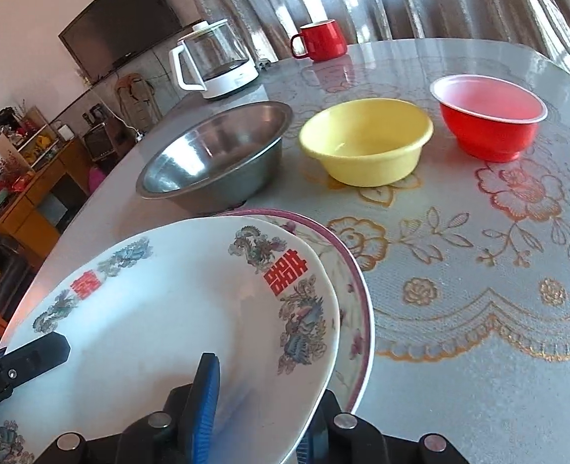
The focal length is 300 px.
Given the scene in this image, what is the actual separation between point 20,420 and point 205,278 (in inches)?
5.72

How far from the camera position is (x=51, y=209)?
94.14 inches

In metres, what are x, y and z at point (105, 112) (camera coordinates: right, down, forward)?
(-1.459, -1.091, 2.121)

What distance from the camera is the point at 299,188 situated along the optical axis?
274 mm

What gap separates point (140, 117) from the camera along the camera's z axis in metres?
2.082

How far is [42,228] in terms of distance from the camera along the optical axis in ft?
6.657

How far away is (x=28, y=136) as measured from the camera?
2146 mm

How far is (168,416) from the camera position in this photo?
0.224 ft

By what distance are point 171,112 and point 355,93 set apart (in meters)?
0.515

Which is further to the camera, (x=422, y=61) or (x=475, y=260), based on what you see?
(x=422, y=61)

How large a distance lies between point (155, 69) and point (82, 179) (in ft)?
4.431

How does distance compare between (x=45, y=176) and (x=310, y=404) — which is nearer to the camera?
(x=310, y=404)

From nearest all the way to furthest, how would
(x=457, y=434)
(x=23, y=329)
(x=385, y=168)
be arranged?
1. (x=457, y=434)
2. (x=23, y=329)
3. (x=385, y=168)

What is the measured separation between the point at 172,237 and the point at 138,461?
151 millimetres

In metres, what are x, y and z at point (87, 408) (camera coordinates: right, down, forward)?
(-0.111, 0.097, 0.123)

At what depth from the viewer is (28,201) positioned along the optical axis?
190.6 centimetres

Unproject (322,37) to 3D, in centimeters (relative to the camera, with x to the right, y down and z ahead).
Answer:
(9.2, -41.6, 54.9)

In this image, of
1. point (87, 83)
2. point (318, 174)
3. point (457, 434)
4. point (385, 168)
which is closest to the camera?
point (457, 434)

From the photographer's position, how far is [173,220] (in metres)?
0.310

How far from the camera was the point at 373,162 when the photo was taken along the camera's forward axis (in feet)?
0.680

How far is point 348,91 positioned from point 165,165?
11.10 inches

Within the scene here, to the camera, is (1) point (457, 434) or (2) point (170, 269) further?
(2) point (170, 269)

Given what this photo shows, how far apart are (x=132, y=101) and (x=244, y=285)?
2408 millimetres
